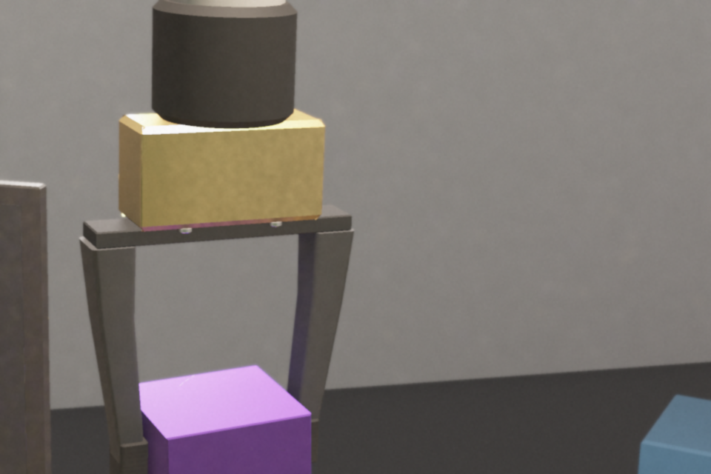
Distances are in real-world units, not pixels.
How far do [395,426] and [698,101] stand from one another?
1342mm

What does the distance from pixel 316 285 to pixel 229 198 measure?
5.2cm

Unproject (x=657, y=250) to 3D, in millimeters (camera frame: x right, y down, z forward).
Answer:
(914, 42, 4537)

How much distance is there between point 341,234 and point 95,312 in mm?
94

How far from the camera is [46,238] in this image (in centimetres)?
68.1

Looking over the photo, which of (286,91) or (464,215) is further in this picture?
(464,215)

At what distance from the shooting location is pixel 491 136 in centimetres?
428.3

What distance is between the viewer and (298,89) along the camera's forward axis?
4.082 metres

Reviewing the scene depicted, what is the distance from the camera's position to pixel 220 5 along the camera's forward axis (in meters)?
0.499

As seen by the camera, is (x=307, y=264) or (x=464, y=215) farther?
(x=464, y=215)

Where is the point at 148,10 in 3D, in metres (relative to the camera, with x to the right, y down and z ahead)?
(-0.540, -0.591, 3.910)

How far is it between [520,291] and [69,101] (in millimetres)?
1436

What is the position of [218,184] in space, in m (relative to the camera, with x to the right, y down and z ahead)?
(-0.048, -0.018, 0.520)

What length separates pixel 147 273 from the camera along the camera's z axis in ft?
13.419

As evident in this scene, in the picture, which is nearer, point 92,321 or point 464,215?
point 92,321

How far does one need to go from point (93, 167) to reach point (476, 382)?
130.5cm

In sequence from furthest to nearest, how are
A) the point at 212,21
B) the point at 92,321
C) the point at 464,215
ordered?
the point at 464,215, the point at 92,321, the point at 212,21

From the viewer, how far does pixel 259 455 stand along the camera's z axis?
0.537 metres

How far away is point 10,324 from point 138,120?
20.6cm

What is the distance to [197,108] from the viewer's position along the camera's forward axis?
0.503m

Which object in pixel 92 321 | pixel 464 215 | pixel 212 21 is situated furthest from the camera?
pixel 464 215

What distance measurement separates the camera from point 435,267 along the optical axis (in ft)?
14.229

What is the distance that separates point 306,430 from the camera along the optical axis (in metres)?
0.543
